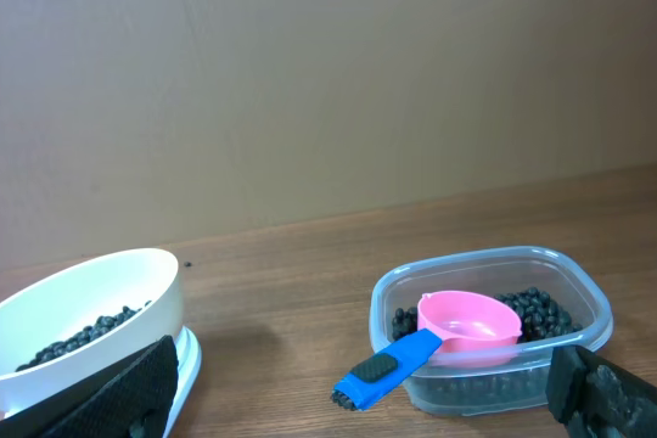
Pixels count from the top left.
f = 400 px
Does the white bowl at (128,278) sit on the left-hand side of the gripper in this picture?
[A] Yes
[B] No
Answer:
A
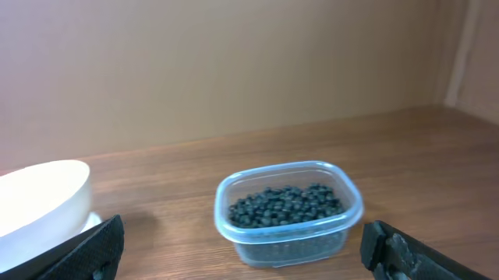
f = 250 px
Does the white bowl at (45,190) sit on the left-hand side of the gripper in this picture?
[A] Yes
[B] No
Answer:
A
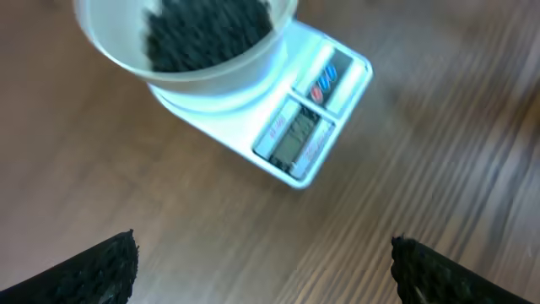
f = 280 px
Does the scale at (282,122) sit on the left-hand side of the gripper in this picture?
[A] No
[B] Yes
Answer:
A
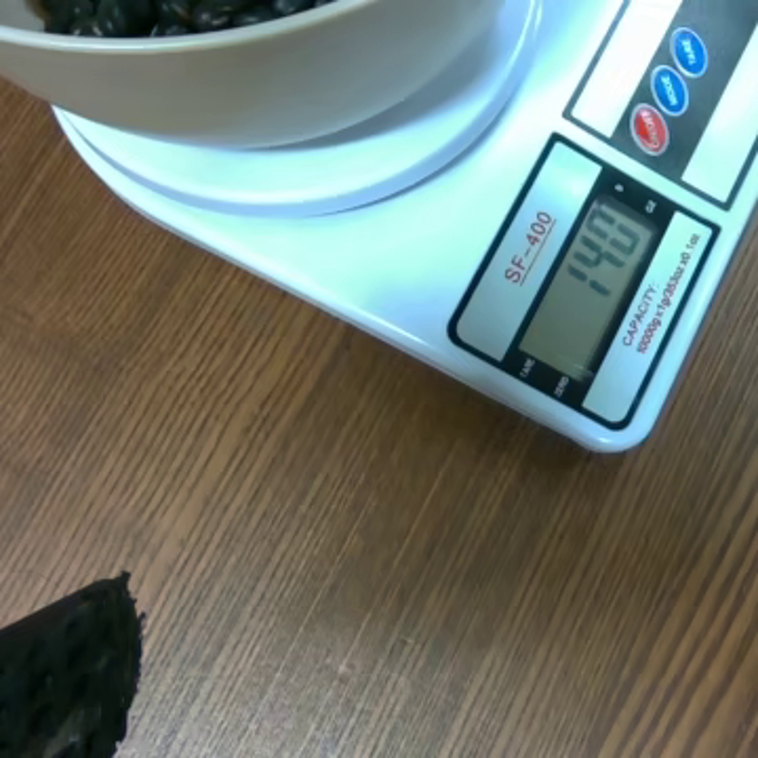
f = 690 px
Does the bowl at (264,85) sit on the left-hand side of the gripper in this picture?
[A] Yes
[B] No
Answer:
A
